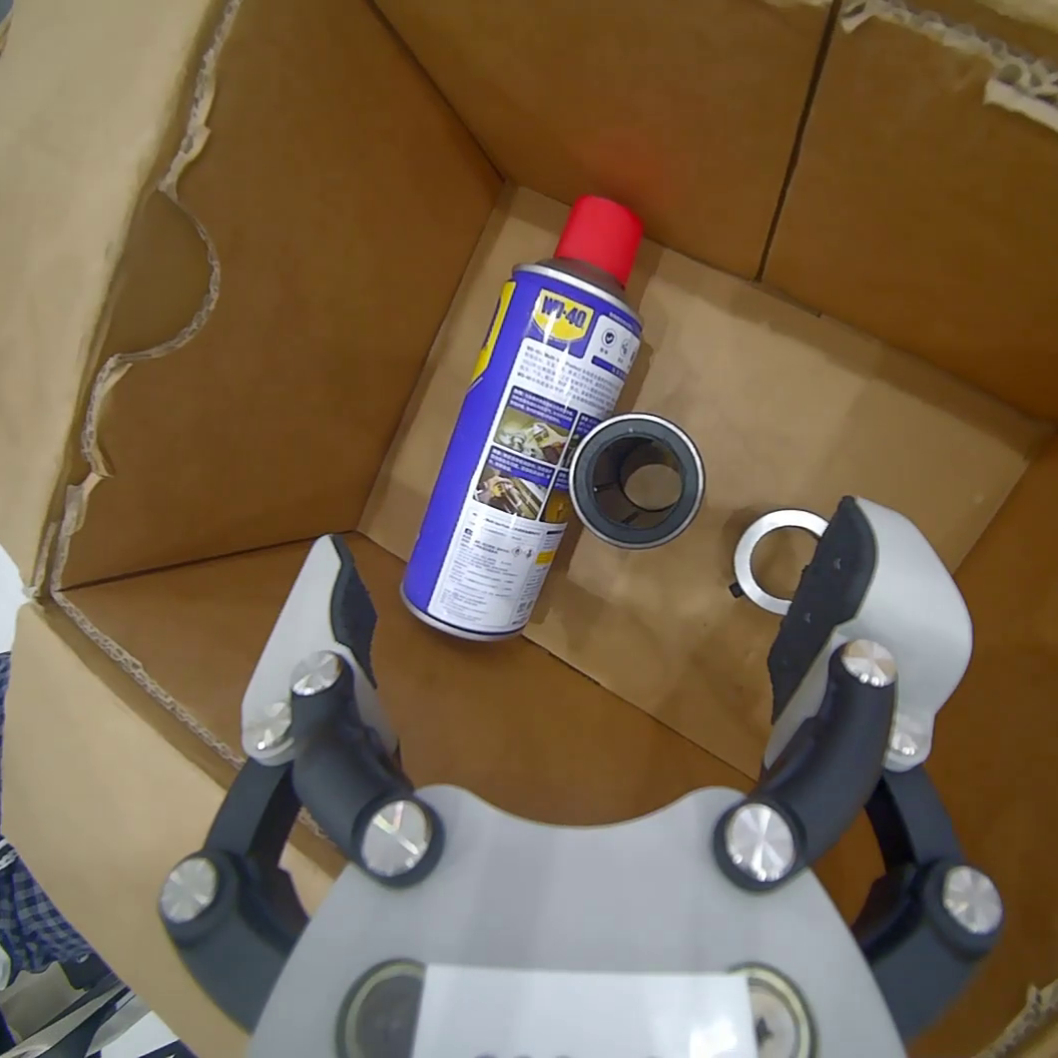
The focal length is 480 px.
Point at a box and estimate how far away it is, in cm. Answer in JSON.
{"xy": [273, 250], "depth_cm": 16.1}
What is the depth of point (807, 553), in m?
0.231
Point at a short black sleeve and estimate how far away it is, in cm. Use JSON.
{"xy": [638, 484], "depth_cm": 24.8}
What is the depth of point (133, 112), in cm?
11.7
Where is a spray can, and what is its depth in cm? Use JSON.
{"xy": [527, 441], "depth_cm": 19.1}
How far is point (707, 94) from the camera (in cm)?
12.3
